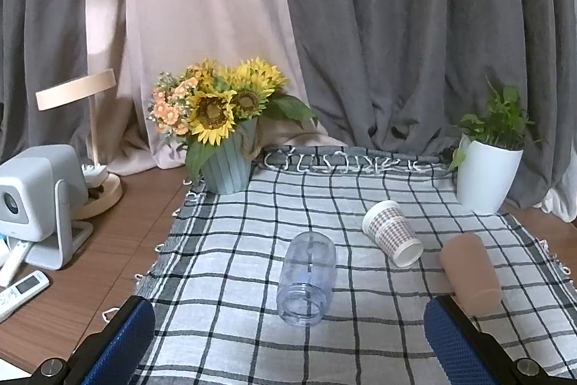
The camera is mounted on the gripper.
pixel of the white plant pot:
(488, 174)
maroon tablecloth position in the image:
no maroon tablecloth in view
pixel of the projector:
(32, 201)
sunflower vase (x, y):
(227, 163)
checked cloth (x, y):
(272, 355)
